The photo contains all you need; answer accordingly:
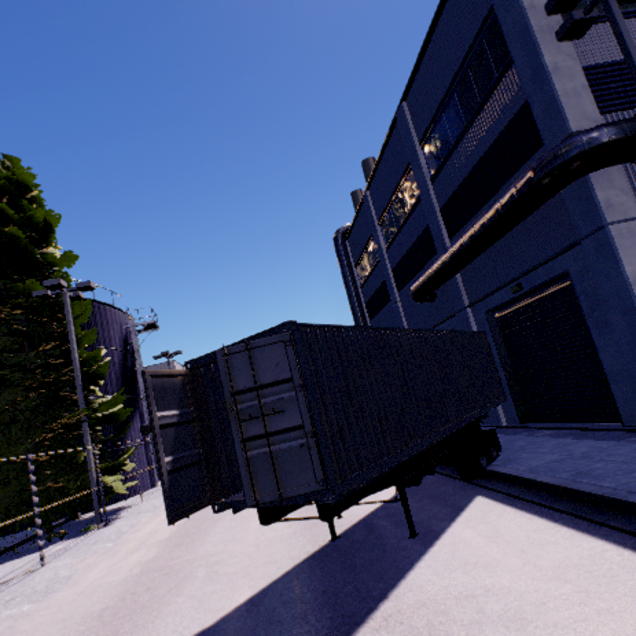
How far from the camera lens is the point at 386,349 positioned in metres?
8.34

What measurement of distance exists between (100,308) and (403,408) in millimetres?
24872

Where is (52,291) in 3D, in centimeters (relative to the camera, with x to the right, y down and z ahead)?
(-1150, -110, 1870)

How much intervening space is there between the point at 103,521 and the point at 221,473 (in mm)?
14737

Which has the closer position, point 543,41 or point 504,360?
point 543,41

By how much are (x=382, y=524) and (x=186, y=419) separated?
4.81 metres

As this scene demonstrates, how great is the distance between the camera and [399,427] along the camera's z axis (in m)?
7.79

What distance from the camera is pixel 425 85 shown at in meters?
18.8

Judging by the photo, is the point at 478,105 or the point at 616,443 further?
the point at 478,105

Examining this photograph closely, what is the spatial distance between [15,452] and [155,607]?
13.4m

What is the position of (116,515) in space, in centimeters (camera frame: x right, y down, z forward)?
(-895, 878, 1879)

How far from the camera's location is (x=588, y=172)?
10638 mm

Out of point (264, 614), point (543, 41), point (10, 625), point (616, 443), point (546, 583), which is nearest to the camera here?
point (546, 583)

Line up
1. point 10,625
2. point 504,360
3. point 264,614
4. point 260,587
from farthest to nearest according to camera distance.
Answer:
point 504,360 > point 10,625 > point 260,587 > point 264,614

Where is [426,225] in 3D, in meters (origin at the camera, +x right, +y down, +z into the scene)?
(5.13, -4.33, 21.32)

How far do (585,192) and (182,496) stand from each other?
459 inches

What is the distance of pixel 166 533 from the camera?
12900mm

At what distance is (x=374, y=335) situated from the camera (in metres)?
8.13

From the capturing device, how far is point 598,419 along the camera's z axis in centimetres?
1332

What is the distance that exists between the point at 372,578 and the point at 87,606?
221 inches

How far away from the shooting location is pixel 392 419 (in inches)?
301

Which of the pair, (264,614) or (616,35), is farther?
(616,35)

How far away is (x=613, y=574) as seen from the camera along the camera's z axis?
4925 millimetres
